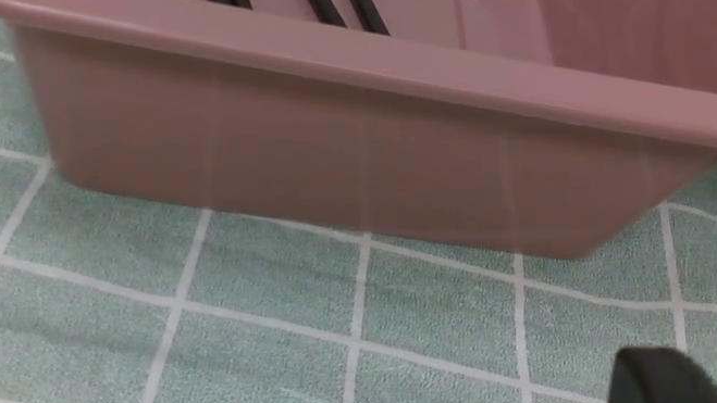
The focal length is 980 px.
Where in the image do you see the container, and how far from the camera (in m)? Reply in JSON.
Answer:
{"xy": [393, 64], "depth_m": 0.207}

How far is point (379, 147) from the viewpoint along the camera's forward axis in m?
0.247

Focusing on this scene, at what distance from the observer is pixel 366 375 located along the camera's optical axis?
0.851 ft

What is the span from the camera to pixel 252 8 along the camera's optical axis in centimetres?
35.2

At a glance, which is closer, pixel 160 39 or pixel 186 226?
pixel 160 39

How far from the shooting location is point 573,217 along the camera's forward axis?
0.922 feet

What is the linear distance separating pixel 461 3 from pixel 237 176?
159 millimetres

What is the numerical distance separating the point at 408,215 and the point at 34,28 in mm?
119

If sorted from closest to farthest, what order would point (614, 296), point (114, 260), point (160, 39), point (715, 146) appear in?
point (160, 39), point (715, 146), point (114, 260), point (614, 296)

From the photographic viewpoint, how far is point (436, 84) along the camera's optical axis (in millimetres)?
207

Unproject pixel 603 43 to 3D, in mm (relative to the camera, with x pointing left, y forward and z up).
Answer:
(-86, 349, 56)

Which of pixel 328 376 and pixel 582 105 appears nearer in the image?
pixel 582 105

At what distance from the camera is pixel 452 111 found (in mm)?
230

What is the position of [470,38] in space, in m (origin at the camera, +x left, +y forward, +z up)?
(-0.042, 0.371, 0.062)

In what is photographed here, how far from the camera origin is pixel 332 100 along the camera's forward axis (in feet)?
0.746

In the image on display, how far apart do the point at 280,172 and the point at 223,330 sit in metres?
0.044

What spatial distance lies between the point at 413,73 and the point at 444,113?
0.027 metres

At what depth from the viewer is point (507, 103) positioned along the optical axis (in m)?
0.213
